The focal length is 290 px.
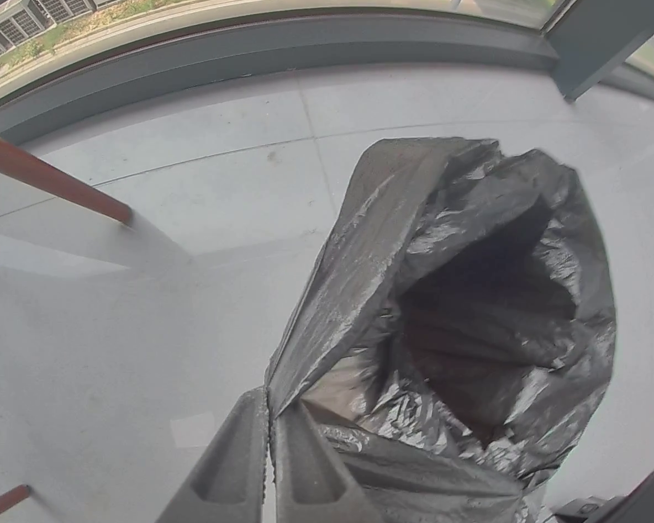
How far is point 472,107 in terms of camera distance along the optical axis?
0.484m

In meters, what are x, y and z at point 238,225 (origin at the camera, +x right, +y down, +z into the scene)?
(-0.120, -0.050, 0.379)

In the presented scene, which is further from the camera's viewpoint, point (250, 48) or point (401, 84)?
point (401, 84)

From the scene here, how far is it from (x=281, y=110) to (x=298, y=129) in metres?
0.043

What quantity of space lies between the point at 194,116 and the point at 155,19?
192mm

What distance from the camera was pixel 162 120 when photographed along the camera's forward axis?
37.5 centimetres

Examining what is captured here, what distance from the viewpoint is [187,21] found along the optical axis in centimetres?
33.9

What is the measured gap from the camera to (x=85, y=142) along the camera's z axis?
1.130 feet

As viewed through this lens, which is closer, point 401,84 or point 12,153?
point 12,153

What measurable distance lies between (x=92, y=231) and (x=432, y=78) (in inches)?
25.40

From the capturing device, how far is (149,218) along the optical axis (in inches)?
14.00

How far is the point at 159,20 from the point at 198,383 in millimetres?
570

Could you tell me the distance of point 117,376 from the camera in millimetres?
321

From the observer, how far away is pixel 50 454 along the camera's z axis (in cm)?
27.6

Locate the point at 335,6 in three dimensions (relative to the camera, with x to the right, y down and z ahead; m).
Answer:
(0.038, -0.440, 0.398)

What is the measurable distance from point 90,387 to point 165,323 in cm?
16.5

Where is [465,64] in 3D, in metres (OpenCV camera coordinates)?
(0.303, -0.390, 0.501)

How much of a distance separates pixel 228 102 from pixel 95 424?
0.550m

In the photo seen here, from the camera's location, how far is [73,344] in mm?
311

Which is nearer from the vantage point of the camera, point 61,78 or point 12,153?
point 12,153

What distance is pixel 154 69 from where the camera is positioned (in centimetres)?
33.4
